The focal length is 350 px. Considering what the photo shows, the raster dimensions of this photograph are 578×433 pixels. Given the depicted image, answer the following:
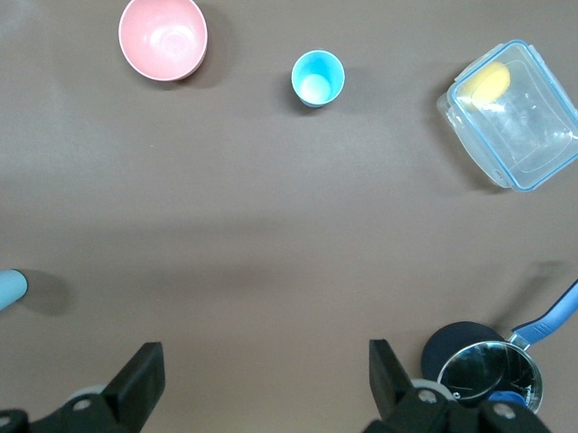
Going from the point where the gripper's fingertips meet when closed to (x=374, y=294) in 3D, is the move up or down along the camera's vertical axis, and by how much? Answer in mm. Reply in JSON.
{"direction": "down", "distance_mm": 78}

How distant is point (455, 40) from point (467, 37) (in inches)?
0.77

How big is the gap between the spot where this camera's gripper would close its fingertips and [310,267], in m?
0.460

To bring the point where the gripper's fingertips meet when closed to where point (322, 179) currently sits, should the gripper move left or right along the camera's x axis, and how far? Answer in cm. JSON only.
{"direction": "right", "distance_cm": 6.5}

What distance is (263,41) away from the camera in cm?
57.7

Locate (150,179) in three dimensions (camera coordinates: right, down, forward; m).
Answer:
(-0.245, -0.066, 0.607)

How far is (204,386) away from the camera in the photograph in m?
0.650

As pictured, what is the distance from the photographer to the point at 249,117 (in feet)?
1.944

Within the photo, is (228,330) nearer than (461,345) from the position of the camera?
No

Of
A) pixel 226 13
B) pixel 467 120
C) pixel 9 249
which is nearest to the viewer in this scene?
pixel 467 120

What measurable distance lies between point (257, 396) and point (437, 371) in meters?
0.325

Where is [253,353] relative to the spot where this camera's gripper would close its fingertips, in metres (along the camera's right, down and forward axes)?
(-0.059, 0.189, 0.477)

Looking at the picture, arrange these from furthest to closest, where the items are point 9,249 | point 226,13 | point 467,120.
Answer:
point 9,249
point 226,13
point 467,120

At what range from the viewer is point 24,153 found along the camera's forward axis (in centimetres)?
60.4

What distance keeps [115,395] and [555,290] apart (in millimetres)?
736

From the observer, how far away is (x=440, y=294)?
0.624 metres

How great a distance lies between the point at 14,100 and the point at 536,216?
92.2cm

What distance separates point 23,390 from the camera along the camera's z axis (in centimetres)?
65.4

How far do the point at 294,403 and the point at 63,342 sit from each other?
0.445 metres

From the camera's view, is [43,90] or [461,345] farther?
[43,90]

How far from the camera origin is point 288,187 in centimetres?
60.5

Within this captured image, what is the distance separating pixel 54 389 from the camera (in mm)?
653

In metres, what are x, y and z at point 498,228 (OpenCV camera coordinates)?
(0.364, 0.019, 0.608)

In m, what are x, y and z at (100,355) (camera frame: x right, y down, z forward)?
(-0.355, 0.257, 0.645)

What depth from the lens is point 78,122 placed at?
597 mm

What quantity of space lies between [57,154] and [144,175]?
0.512 feet
